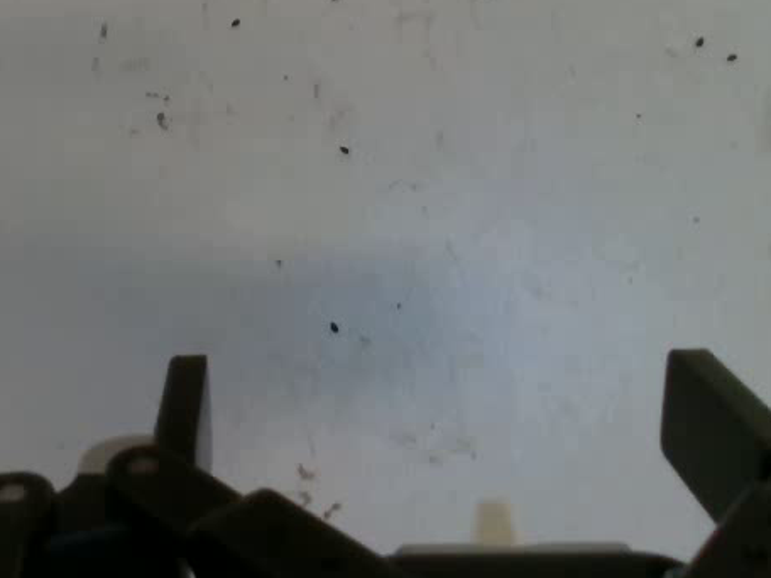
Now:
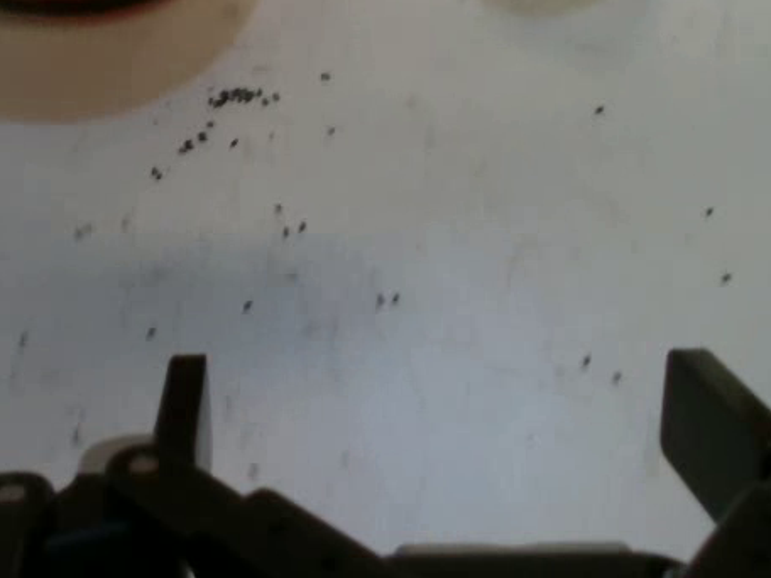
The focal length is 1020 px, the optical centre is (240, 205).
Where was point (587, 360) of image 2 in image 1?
[697, 47]
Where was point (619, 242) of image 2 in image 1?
out of view
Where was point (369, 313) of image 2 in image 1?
[464, 5]
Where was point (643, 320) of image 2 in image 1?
[757, 7]
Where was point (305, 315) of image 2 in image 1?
[396, 8]
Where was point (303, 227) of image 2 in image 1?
out of view
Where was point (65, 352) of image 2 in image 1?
[147, 45]
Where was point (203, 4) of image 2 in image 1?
out of view
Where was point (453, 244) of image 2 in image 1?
out of view
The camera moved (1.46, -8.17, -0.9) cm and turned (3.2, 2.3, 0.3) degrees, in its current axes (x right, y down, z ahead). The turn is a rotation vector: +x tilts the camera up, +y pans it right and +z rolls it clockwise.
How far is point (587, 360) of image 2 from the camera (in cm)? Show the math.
Match in image 1: (697, 47)
Lens distortion: small
Without the rotation = (697, 47) rotated by (-3.2, -2.3, -0.3) degrees = (645, 105)
Disparity in y = 105 - 360 = -255 px
Pixels from centre = 105 - 205 = -100 px
Depth = (focal length · move down - pixels from centre · move ahead) / disparity = (1020 · (-8.17) - (-100) · (-0.9)) / (-255) = (-8333.4 - 90) / (-255) = -8423.4 / (-255) = 33.0 cm
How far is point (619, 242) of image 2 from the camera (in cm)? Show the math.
Match in image 1: out of view, so can't triangulate
Depth ≈ 34.8 cm
